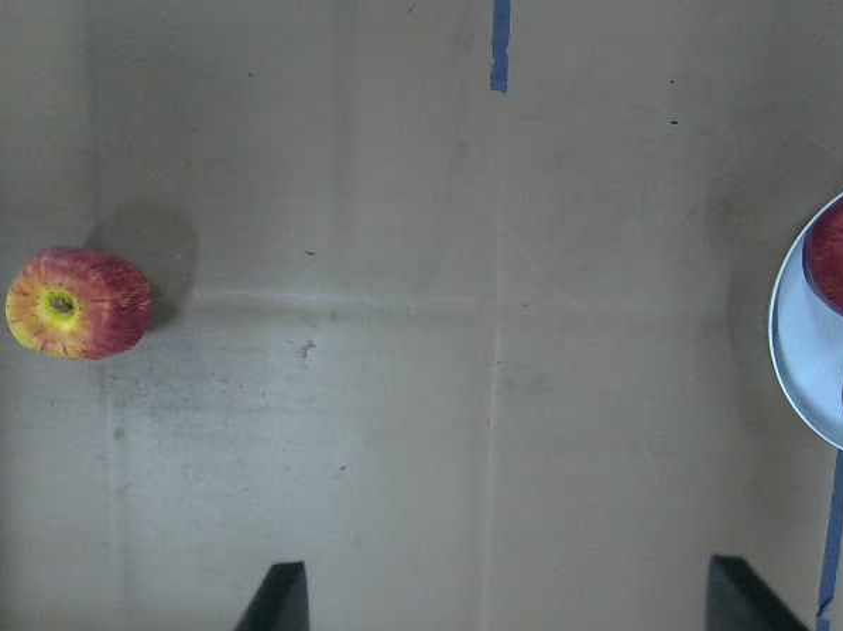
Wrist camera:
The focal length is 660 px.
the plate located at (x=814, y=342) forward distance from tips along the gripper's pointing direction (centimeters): 25.8
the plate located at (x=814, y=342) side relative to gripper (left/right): right
